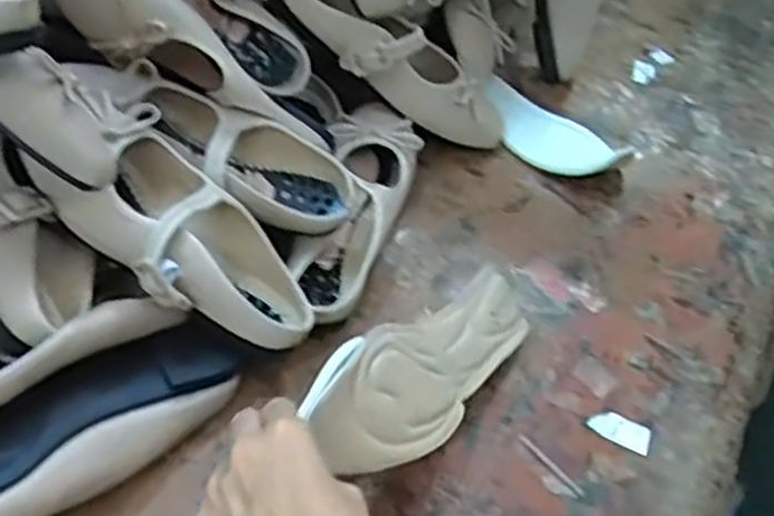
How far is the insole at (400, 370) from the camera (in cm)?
52.9
